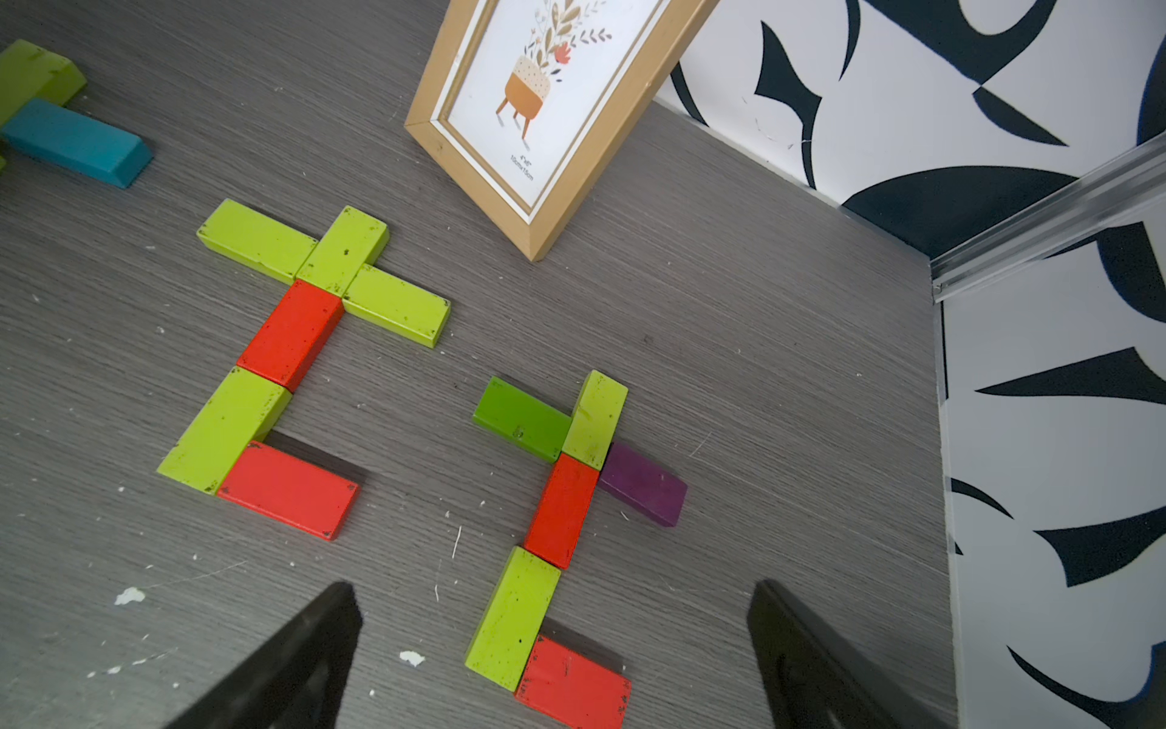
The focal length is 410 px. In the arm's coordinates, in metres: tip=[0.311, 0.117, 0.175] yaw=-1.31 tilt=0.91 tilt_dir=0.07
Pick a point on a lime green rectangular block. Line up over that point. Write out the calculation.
Lime green rectangular block: pixel (520, 601)
Going straight down, the gripper lands at: (500, 578)
Error right in the image ≈ 0.012 m
Error up in the image ≈ -0.010 m
Image right, in the arm's axes = (cos(yaw), sin(yaw)) = (cos(-1.31), sin(-1.31)) = (0.258, -0.966)
Image up, in the arm's axes = (-sin(yaw), cos(yaw)) = (0.966, 0.258)
Move = error right * image right + error up * image up = 0.012 * (0.258, -0.966) + (-0.010) * (0.966, 0.258) = (-0.007, -0.014) m
New position = tip + move = (0.311, 0.117) + (-0.007, -0.014) = (0.304, 0.103) m
Length of the move = sqrt((-0.007)^2 + (-0.014)^2) = 0.016 m
Lined up to begin with (within 0.02 m)? 0.016 < 0.02, so yes
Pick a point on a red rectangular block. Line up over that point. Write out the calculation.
Red rectangular block: pixel (568, 687)
Going straight down, the gripper lands at: (500, 578)
Error right in the image ≈ 0.041 m
Error up in the image ≈ -0.049 m
Image right, in the arm's axes = (cos(yaw), sin(yaw)) = (cos(-1.31), sin(-1.31)) = (0.258, -0.966)
Image up, in the arm's axes = (-sin(yaw), cos(yaw)) = (0.966, 0.258)
Move = error right * image right + error up * image up = 0.041 * (0.258, -0.966) + (-0.049) * (0.966, 0.258) = (-0.037, -0.052) m
New position = tip + move = (0.311, 0.117) + (-0.037, -0.052) = (0.274, 0.065) m
Length of the move = sqrt((-0.037)^2 + (-0.052)^2) = 0.064 m
Lined up to begin with (within 0.02 m)? 0.064 >= 0.02, so no
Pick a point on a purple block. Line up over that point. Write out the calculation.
Purple block: pixel (633, 479)
Going straight down, the gripper lands at: (500, 578)
Error right in the image ≈ 0.083 m
Error up in the image ≈ 0.055 m
Image right, in the arm's axes = (cos(yaw), sin(yaw)) = (cos(-1.31), sin(-1.31)) = (0.258, -0.966)
Image up, in the arm's axes = (-sin(yaw), cos(yaw)) = (0.966, 0.258)
Move = error right * image right + error up * image up = 0.083 * (0.258, -0.966) + 0.055 * (0.966, 0.258) = (0.075, -0.066) m
New position = tip + move = (0.311, 0.117) + (0.075, -0.066) = (0.386, 0.051) m
Length of the move = sqrt(0.075^2 + (-0.066)^2) = 0.100 m
Lined up to begin with (within 0.02 m)? 0.100 >= 0.02, so no
